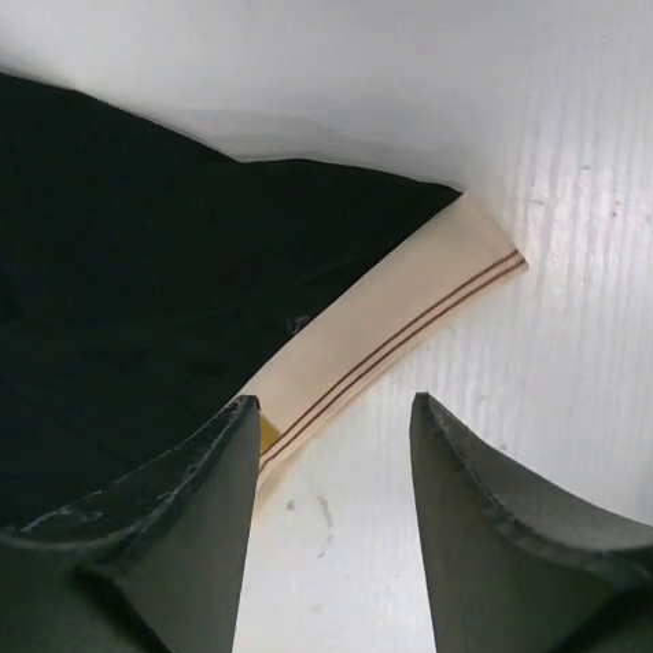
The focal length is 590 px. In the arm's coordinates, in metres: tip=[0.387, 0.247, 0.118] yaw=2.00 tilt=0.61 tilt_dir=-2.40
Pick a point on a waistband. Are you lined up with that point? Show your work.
Waistband: at (388, 329)
Spot straight below the gripper: (377, 306)
Gap right in the picture ~ 0.005 m
Gap up in the picture ~ -0.010 m
Picture right, in the arm's axes = (cos(yaw), sin(yaw)) = (cos(2.00), sin(2.00)) = (-0.416, 0.909)
Picture up, in the arm's axes = (-sin(yaw), cos(yaw)) = (-0.909, -0.416)
Move = gap right * picture right + gap up * picture up = 0.005 * (-0.416, 0.909) + (-0.010) * (-0.909, -0.416) = (0.007, 0.009) m
Goal = tip + move = (0.387, 0.247) + (0.007, 0.009) = (0.394, 0.256) m
Distance to move = sqrt(0.007**2 + 0.009**2) = 0.011 m
Lined up (within 0.02 m)? 0.011 < 0.02, so yes
